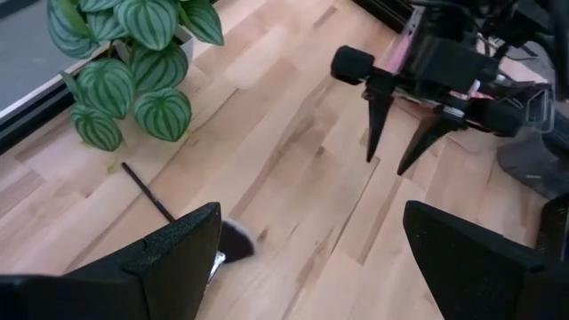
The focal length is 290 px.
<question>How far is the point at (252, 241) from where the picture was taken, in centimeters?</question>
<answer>34</answer>
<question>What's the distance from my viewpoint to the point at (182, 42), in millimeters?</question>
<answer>339</answer>
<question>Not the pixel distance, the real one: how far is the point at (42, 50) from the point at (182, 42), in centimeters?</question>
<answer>138</answer>
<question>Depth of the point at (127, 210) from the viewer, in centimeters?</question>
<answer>31</answer>
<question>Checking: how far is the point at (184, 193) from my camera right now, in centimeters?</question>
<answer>34</answer>
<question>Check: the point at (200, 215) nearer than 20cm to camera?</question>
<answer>yep</answer>
